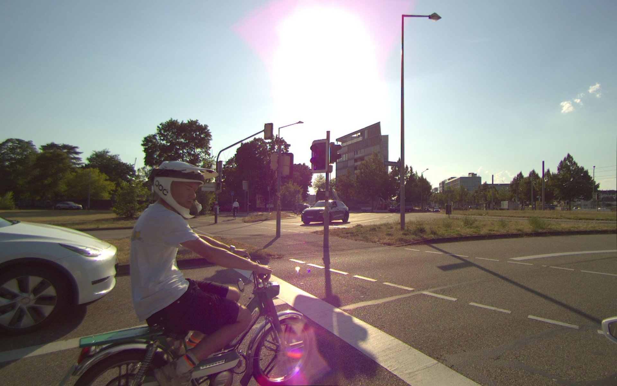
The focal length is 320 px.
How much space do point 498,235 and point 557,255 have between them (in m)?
4.15

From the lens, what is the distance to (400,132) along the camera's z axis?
14.2 meters

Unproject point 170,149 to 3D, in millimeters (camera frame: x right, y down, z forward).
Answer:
(-29647, -9258, 66981)

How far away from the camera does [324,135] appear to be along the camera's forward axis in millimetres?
9863

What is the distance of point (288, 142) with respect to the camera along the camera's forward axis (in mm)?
68839

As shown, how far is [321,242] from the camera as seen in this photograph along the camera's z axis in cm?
995

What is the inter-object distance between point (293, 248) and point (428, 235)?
522 centimetres

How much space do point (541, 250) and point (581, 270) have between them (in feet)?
8.12

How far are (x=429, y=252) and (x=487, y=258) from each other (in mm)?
1360

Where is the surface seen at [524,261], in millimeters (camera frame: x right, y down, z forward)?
(5015, 1496, 7413)

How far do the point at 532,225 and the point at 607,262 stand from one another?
23.8ft

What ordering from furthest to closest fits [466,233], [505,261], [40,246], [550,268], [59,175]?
[59,175]
[466,233]
[505,261]
[550,268]
[40,246]

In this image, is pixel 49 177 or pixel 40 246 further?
pixel 49 177

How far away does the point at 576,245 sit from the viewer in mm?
10077

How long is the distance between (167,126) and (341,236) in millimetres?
67065

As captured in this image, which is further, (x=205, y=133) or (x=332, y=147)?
(x=205, y=133)

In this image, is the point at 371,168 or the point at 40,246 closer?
the point at 40,246

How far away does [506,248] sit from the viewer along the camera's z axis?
9348mm

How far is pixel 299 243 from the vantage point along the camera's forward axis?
32.9 feet

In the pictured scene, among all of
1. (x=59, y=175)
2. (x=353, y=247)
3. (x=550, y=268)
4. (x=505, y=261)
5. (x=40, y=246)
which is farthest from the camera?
(x=59, y=175)

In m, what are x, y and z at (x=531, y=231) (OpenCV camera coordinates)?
(9.60, 1.51, 13.75)

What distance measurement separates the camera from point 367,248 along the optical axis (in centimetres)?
912

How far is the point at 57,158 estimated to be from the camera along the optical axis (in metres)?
67.9
